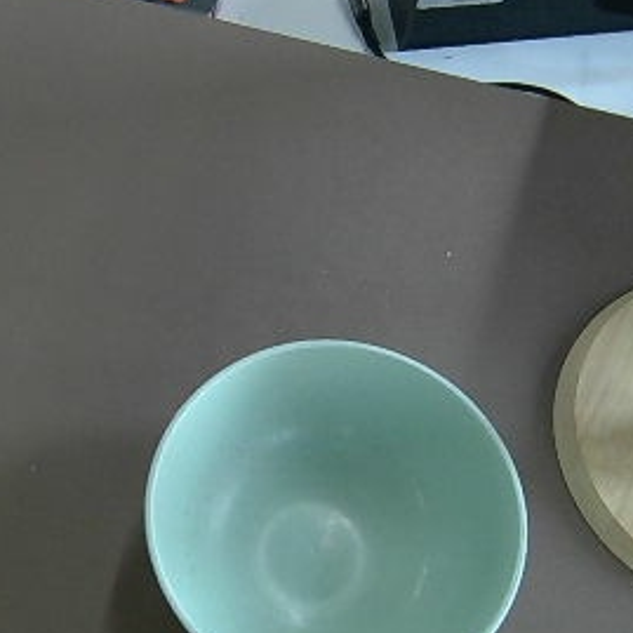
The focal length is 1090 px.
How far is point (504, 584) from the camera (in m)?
0.38
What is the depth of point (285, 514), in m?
0.43
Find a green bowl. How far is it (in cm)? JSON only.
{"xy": [335, 507], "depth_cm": 43.2}
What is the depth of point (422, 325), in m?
0.47
